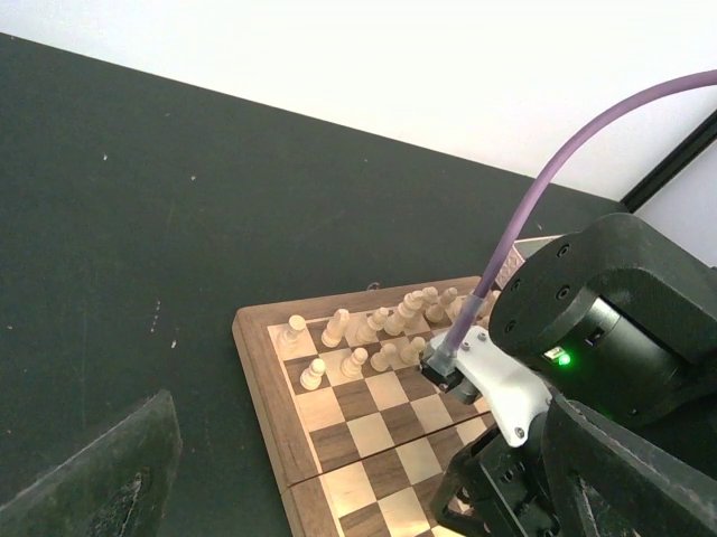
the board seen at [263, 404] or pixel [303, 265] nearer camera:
board seen at [263, 404]
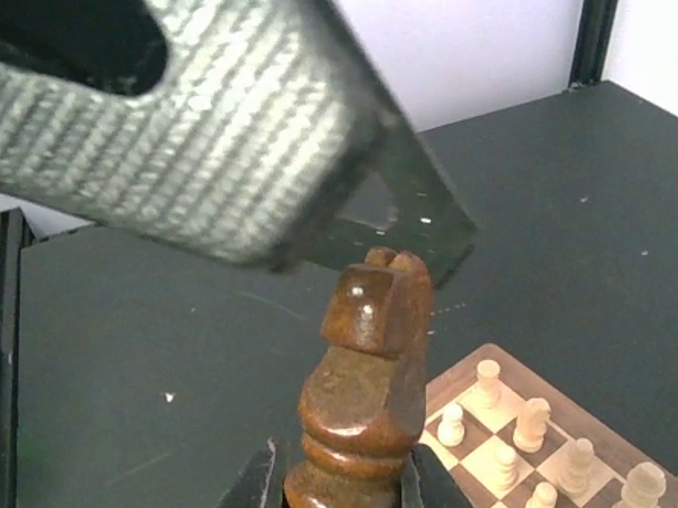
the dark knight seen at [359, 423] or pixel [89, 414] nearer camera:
dark knight seen at [359, 423]
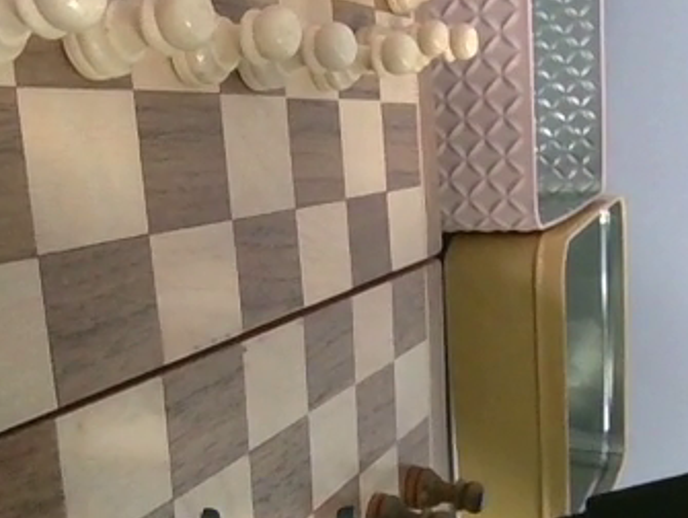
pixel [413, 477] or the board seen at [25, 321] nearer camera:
board seen at [25, 321]
